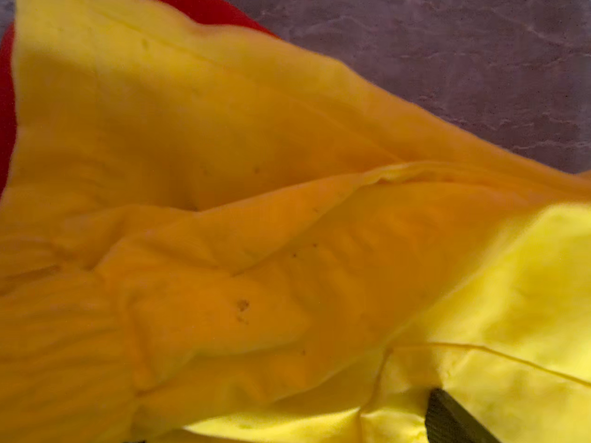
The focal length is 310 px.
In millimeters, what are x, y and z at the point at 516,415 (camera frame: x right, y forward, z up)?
(73, 105, -60)

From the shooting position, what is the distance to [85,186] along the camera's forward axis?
0.327 feet

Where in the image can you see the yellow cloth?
(278, 243)

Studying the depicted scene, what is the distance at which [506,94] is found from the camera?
0.142 m

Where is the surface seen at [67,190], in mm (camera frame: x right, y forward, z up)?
(-73, 98, 9)

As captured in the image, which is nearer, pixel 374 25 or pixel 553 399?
pixel 553 399

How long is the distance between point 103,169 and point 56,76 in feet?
0.095

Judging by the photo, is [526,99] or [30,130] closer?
[30,130]

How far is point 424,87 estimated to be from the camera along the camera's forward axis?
0.447 feet

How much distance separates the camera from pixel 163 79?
0.316 feet

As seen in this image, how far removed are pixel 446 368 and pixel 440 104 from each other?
98 mm

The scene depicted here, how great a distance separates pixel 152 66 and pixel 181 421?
0.096 m

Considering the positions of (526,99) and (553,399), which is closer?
(553,399)

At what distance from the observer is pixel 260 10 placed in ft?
0.410

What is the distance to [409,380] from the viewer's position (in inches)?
3.81

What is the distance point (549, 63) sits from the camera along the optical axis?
14.4cm

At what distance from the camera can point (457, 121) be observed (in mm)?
139

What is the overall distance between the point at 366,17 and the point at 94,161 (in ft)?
0.377
